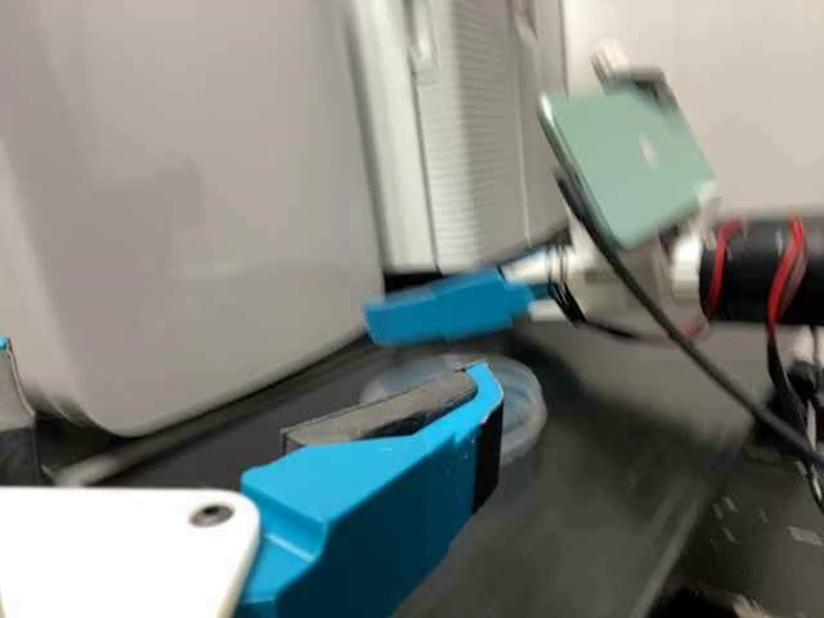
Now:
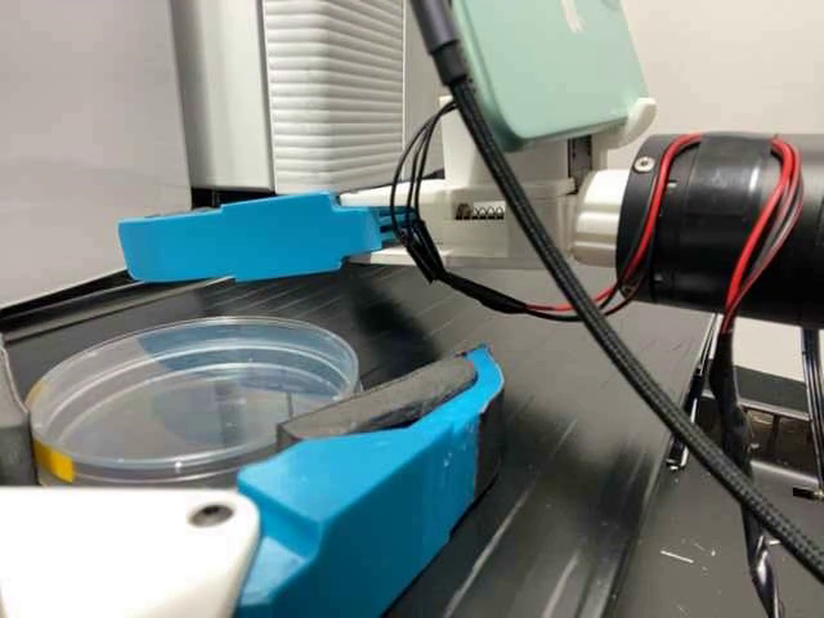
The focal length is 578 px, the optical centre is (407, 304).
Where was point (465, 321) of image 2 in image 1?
[599, 353]
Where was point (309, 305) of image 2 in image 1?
[481, 352]
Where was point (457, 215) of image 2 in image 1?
[588, 280]
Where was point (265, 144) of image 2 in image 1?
[431, 239]
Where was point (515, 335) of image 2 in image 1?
[639, 360]
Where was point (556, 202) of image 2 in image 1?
[655, 269]
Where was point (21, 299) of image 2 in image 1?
[297, 362]
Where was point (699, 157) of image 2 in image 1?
[743, 234]
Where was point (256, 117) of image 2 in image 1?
[424, 221]
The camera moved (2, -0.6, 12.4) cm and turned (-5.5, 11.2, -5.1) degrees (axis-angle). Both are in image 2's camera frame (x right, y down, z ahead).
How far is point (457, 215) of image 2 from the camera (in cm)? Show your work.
Match in image 1: (588, 280)
Lens distortion: small
With the camera's turn undone = (588, 280) rotated by (5.5, -11.2, 5.1) degrees = (474, 237)
Disparity in y = 237 - 215 = 22 px
Pixels from centre = 237 - 304 = -67 px
Depth = (focal length × move down - pixels from centre × move ahead) / disparity = (578 × (-0.6) - (-67) × 12.4) / 22 = (-346.8 - (-830.8)) / 22 = 484 / 22 = 22.0 cm
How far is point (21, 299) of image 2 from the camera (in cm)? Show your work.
Match in image 1: (297, 362)
Lens distortion: small
With the camera's turn undone = (297, 362) rotated by (5.5, -11.2, 5.1) degrees = (172, 292)
Disparity in x = 172 - 21 = 151 px
Pixels from centre = 172 - 407 = -235 px
Depth = (focal length × move right - pixels from centre × move ahead) / disparity = (578 × 2 - (-235) × 12.4) / 151 = (1156 - (-2914)) / 151 = 4070 / 151 = 27.0 cm
